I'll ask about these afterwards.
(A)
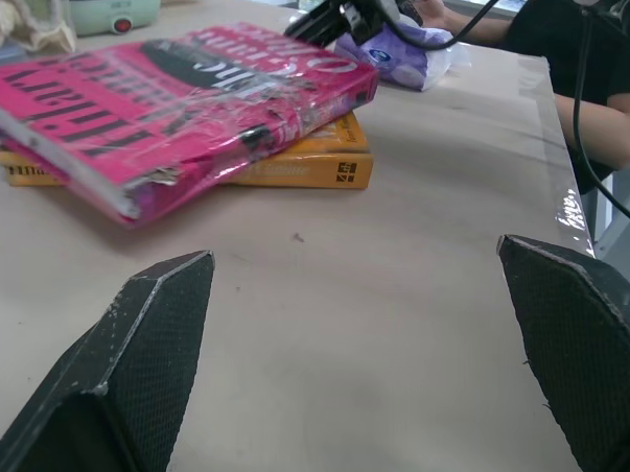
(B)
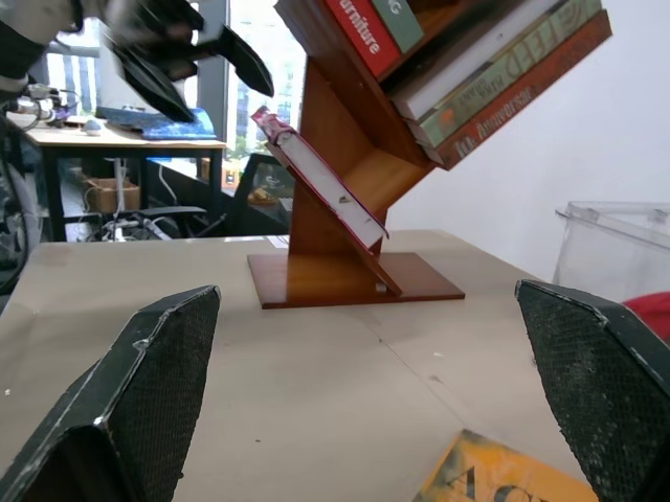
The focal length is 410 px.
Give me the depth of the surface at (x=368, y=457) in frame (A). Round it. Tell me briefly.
About 13 cm.
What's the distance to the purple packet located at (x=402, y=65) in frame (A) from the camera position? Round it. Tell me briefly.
Depth: 45 cm.
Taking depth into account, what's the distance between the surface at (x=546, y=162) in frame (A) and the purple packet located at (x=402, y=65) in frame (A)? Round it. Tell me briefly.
About 19 cm apart.
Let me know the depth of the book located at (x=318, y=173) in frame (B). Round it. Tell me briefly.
I'd estimate 47 cm.
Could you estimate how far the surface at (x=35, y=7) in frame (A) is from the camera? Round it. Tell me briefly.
Roughly 41 cm from the viewpoint.
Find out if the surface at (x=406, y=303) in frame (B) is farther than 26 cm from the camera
yes
